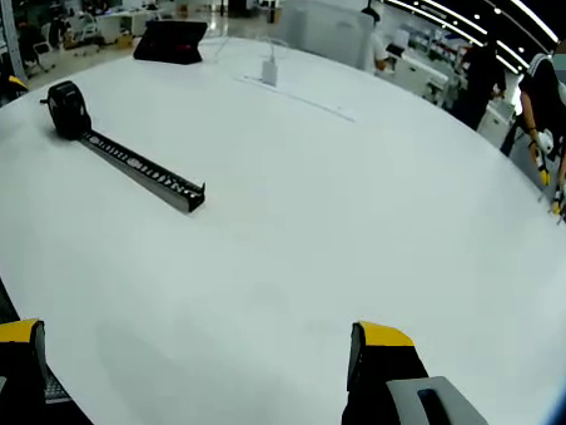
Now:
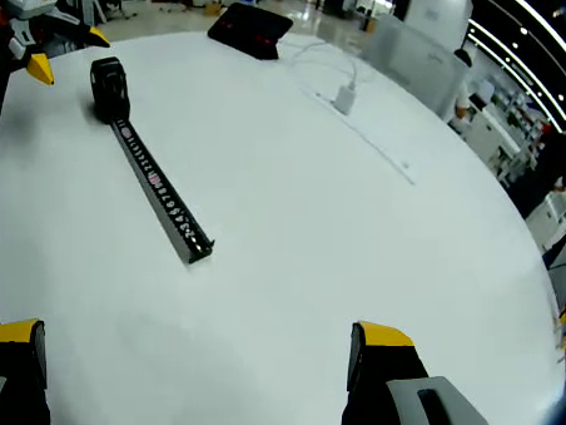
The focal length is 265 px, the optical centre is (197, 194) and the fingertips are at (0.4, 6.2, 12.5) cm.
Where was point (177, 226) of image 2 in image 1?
[168, 187]
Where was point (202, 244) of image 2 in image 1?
[195, 193]
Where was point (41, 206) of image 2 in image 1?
[35, 210]
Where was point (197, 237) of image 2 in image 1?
[188, 189]
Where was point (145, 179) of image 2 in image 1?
[126, 166]
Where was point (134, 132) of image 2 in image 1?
[102, 136]
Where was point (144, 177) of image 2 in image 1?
[124, 164]
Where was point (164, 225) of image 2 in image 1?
[155, 191]
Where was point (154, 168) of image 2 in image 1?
[131, 155]
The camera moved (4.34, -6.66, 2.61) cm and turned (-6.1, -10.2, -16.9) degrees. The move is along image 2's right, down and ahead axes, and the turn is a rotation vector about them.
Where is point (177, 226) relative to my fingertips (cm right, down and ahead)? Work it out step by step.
Match in image 1: (168, 187)
Lens distortion: small
With the camera's turn undone = (168, 187) rotated by (6.1, 10.2, 16.9) degrees = (222, 158)
Disparity in y = 158 - 226 = -68 px
Pixels from centre = 158 - 194 = -36 px
Depth = (focal length × move down - pixels from centre × move ahead) / disparity = (265 × (-6.66) - (-36) × 2.61) / (-68) = (-1764.9 - (-93.96)) / (-68) = -1670.94 / (-68) = 24.6 cm
Right of the camera = (x - centre x) × depth / focal length = (177 - 197) × 24.6 / 265 = -1.9 cm
Down from the camera = (y - centre y) × depth / focal length = (226 - 194) × 24.6 / 265 = 3.0 cm
From the fingertips = (right, down, depth) - fingertips = (-1.9, 3.0, 24.6) - (0.4, 6.2, 12.5) = (-2.3, -3.2, 12.1) cm
Would closing now pinch that exact spot? no
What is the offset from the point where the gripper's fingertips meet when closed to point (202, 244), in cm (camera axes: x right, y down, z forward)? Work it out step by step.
Match in image 1: (195, 193)
Lens distortion: small
With the camera's turn undone = (195, 193) rotated by (6.1, 10.2, 16.9) degrees = (247, 171)
Disparity in y = 171 - 244 = -73 px
Pixels from centre = 171 - 194 = -23 px
Depth = (focal length × move down - pixels from centre × move ahead) / disparity = (265 × (-6.66) - (-23) × 2.61) / (-73) = (-1764.9 - (-60.03)) / (-73) = -1704.87 / (-73) = 23.4 cm
Right of the camera = (x - centre x) × depth / focal length = (202 - 197) × 23.4 / 265 = 0.4 cm
Down from the camera = (y - centre y) × depth / focal length = (244 - 194) × 23.4 / 265 = 4.4 cm
From the fingertips = (right, down, depth) - fingertips = (0.4, 4.4, 23.4) - (0.4, 6.2, 12.5) = (0.0, -1.8, 10.9) cm
Would closing now pinch that exact spot? no
